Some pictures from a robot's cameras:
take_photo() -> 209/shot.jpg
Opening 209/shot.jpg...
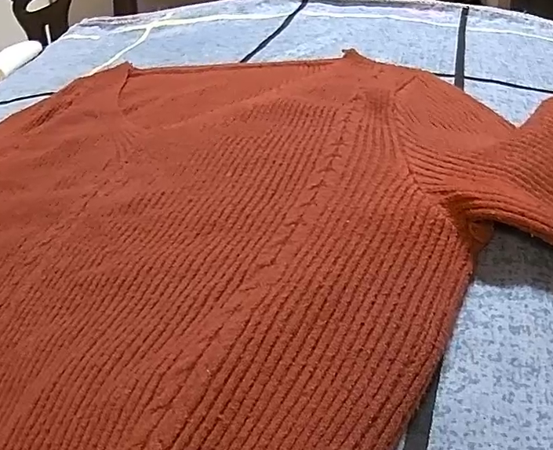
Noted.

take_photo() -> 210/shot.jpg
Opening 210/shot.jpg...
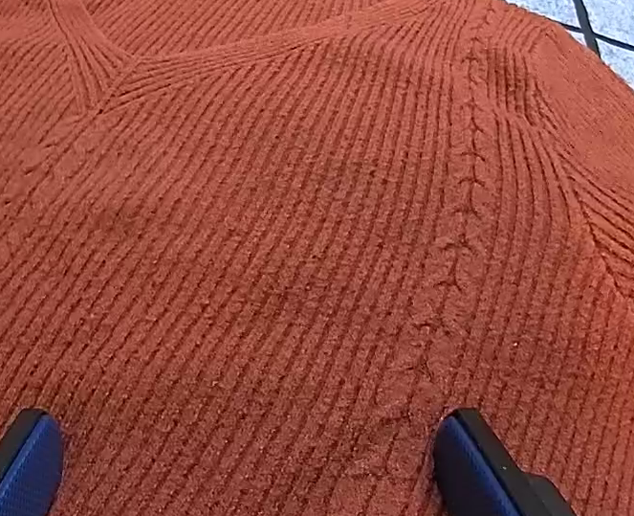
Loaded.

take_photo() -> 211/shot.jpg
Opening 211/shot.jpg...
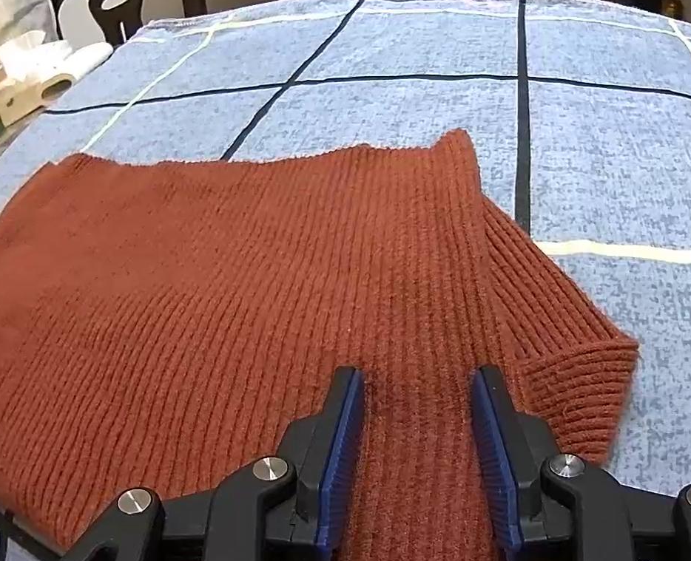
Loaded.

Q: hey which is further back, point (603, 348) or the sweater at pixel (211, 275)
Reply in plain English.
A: The sweater at pixel (211, 275) lies farther out.
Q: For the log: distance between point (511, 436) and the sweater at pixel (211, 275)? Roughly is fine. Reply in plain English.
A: Just about 5 inches.
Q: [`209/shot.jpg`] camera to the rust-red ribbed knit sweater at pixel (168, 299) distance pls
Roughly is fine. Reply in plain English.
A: Somewhere near 7 inches.
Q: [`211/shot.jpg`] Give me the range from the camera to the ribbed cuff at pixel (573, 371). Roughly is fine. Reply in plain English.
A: It's roughly 5 inches from the lens.
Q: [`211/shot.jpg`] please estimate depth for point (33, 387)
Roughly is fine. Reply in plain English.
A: Close to 6 inches.
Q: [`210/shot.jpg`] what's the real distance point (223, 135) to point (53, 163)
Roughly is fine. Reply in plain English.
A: I'd say 2 inches.
